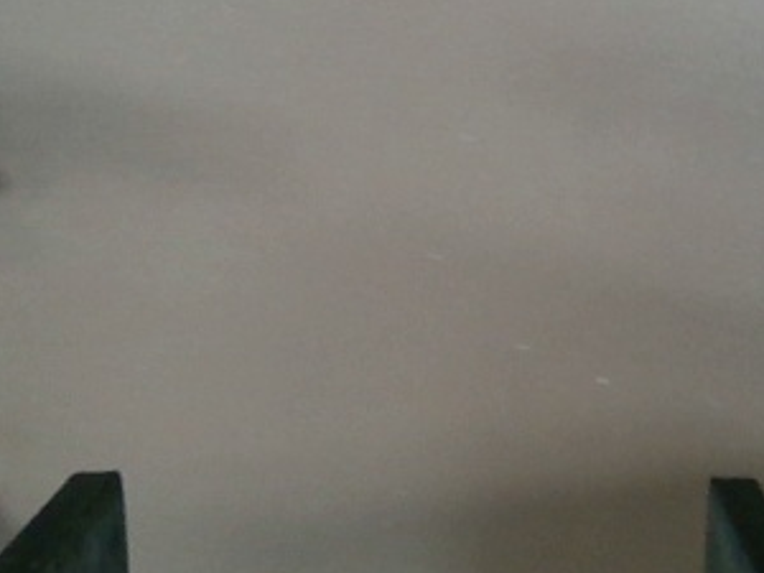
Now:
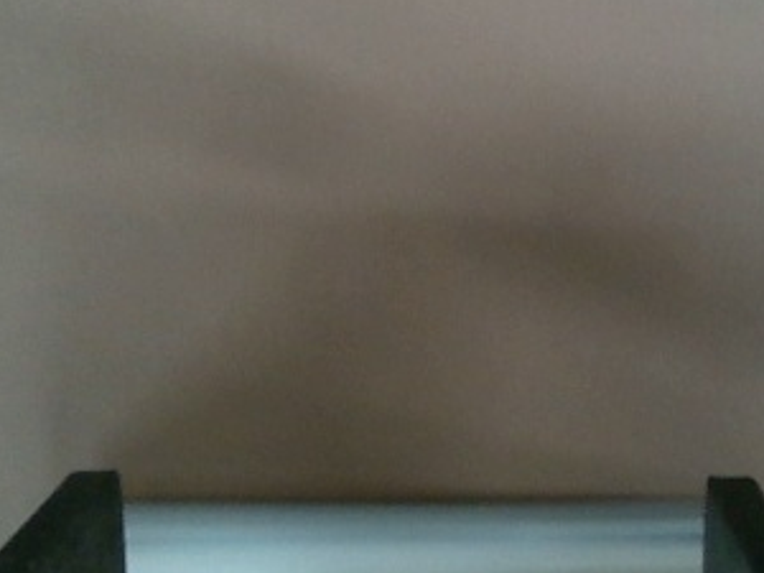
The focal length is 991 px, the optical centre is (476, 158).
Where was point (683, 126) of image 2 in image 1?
out of view
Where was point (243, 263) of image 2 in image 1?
out of view
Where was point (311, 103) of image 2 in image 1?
[655, 510]
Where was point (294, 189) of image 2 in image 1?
[648, 571]
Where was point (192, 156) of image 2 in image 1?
[571, 563]
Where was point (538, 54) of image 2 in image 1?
out of view
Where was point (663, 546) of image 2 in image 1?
out of view
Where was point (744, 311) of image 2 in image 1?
out of view
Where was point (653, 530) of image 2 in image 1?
out of view
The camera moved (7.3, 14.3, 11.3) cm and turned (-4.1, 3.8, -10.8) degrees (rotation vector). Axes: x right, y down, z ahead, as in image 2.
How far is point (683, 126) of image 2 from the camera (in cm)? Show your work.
In image 1: out of view, so can't triangulate
Estimated depth ≈ 32.2 cm
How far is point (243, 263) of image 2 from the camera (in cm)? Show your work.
In image 1: out of view, so can't triangulate
Estimated depth ≈ 32.8 cm
